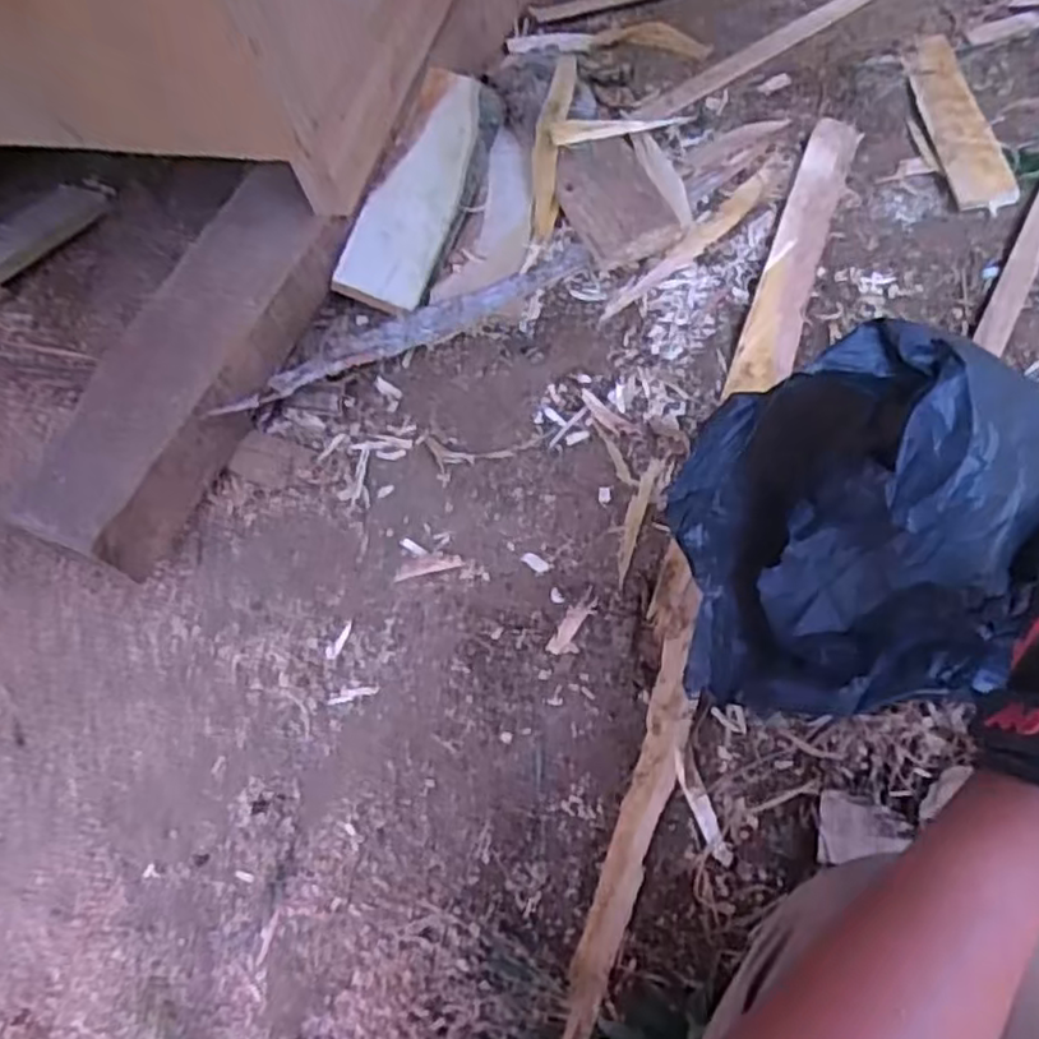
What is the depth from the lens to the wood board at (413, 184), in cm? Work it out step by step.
Edges: (466, 76), (370, 306)
True size across the line of sight ≈ 24.6 cm
Size in the image = √((466 − 370)² + (306 − 76)²) = 249 px
Focal length ≈ 860 px
Depth = focal length × true size / size in the image = 860 × 24.6 / 249 = 85.0 cm
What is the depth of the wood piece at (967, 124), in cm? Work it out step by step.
Edges: (919, 39), (995, 212)
True size across the line of sight ≈ 19.0 cm
Size in the image = √((995 − 919)² + (212 − 39)²) = 189 px
Depth = focal length × true size / size in the image = 860 × 19.0 / 189 = 86.5 cm
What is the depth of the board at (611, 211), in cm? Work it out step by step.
Edges: (574, 146), (647, 258)
True size across the line of sight ≈ 13.0 cm
Size in the image = √((647 − 574)² + (258 − 146)²) = 134 px
Depth = focal length × true size / size in the image = 860 × 13.0 / 134 = 83.4 cm
